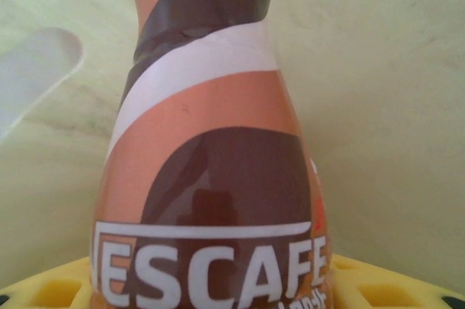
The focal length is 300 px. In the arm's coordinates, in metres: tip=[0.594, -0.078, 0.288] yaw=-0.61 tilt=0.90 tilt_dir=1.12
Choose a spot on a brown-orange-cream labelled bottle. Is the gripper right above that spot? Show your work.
Brown-orange-cream labelled bottle: pixel (212, 245)
Going straight down, the gripper lands at: (224, 262)
Error right in the image ≈ 0.006 m, ignoring height (the point only appears left of the landing spot because of the viewpoint)
Error up in the image ≈ 0.000 m
Image right, in the arm's axes = (cos(yaw), sin(yaw)) = (cos(-0.61), sin(-0.61)) = (0.820, -0.573)
Image up, in the arm's axes = (-sin(yaw), cos(yaw)) = (0.573, 0.820)
Move = error right · image right + error up · image up = 0.006 · (0.820, -0.573) + 0.000 · (0.573, 0.820) = (0.005, -0.003) m
Target = tip + move = (0.594, -0.078) + (0.005, -0.003) = (0.599, -0.081) m
Distance to move = √(0.005² + (-0.003)²) = 0.006 m
Lined up (within 0.02 m)? 0.006 < 0.02, so yes
